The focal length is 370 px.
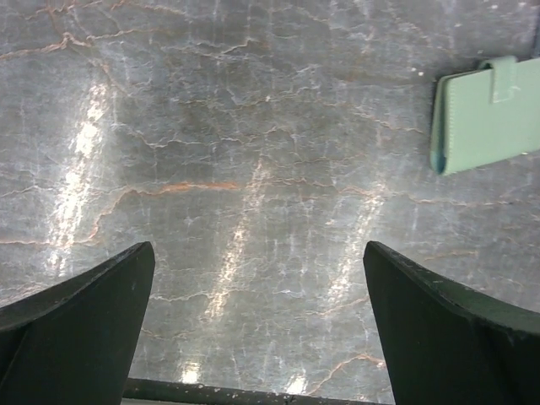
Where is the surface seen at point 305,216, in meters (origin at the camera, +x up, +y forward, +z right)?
(-0.011, 0.282, 0.027)

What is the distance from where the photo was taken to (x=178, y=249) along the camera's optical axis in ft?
0.849

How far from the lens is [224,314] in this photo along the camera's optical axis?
11.19 inches

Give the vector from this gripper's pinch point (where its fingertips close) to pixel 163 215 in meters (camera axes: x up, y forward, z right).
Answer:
(0.010, 0.100, -0.068)

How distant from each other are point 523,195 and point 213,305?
30.1 centimetres

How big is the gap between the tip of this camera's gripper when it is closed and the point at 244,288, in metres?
0.143

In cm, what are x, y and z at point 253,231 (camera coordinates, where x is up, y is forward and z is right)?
(-2.2, 27.2, -1.3)

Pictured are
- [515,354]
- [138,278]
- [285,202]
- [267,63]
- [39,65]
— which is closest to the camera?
[515,354]

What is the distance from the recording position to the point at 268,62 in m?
0.242

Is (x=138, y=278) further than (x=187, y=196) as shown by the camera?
No

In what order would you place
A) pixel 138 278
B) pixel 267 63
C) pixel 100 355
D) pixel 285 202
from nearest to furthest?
pixel 100 355, pixel 138 278, pixel 267 63, pixel 285 202

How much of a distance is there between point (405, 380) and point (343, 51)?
0.711 feet

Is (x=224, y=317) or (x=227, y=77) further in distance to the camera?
(x=224, y=317)

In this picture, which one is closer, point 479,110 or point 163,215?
point 163,215

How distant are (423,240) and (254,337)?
0.552 ft

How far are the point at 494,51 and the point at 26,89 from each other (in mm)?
335

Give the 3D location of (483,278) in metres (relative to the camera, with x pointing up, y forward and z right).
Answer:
(-0.074, 0.357, 0.207)

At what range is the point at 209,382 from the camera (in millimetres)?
297

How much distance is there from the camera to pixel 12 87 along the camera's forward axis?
8.01 inches

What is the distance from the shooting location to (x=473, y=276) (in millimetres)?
353

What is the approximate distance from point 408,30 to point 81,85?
8.87 inches

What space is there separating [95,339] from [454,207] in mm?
310

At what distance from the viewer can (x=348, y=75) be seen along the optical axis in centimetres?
26.1

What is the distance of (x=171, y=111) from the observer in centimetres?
23.3

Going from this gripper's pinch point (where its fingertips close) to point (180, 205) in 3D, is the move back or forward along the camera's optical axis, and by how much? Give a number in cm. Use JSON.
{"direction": "forward", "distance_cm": 10.1}

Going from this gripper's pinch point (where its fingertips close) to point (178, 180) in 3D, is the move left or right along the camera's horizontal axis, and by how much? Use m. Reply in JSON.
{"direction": "left", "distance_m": 0.057}

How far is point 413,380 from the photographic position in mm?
102
